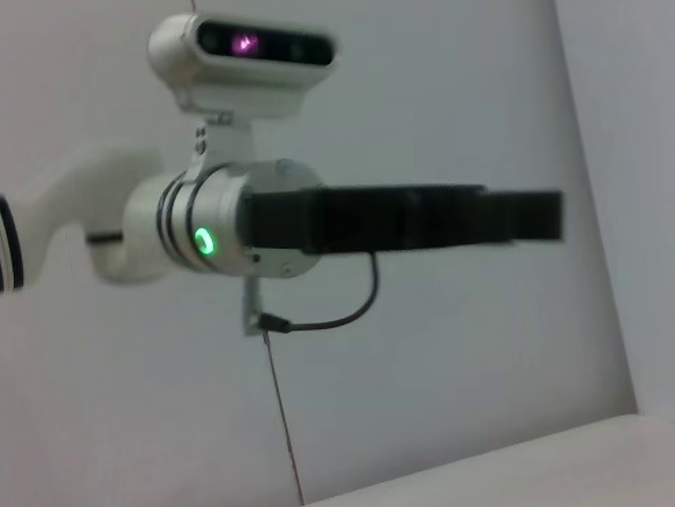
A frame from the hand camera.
| distance camera to the spot at pixel (601,105) | 81 cm |
| depth at the spot at pixel (515,390) | 89 cm |
| the spot at pixel (112,44) vs the spot at pixel (549,360) farther | the spot at pixel (549,360) |
| the spot at pixel (540,332) depth value | 89 cm |
| viewer distance to the spot at pixel (652,289) | 82 cm |
